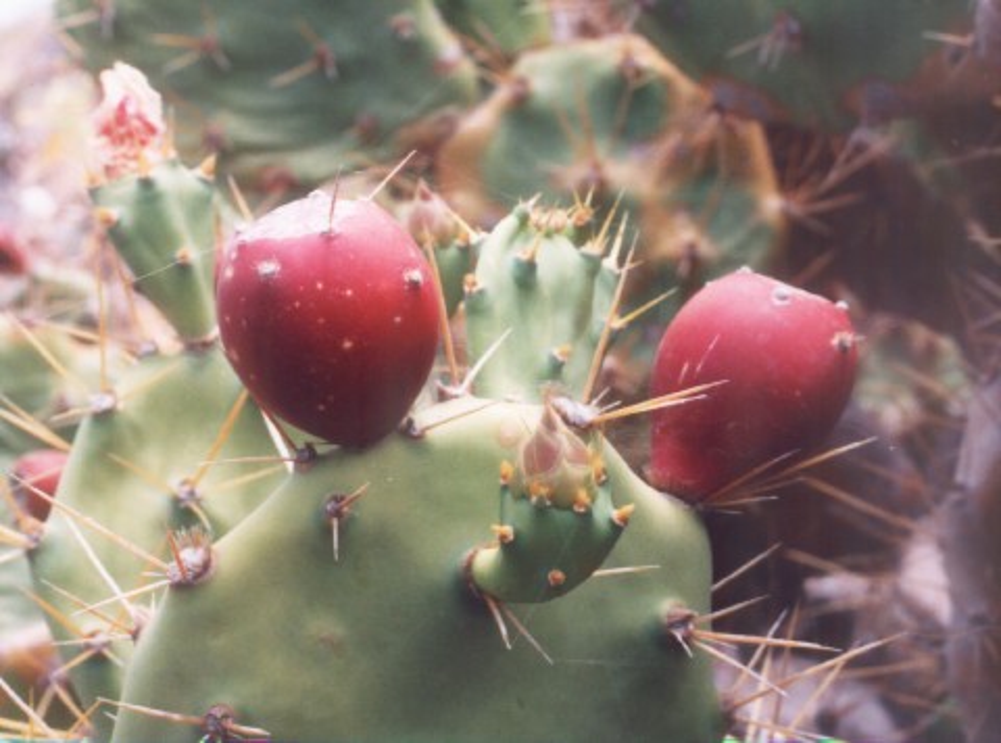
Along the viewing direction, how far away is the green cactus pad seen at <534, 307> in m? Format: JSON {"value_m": 0.554}
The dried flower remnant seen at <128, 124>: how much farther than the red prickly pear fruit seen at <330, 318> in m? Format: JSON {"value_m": 0.141}
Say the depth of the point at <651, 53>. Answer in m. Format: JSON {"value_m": 0.740}
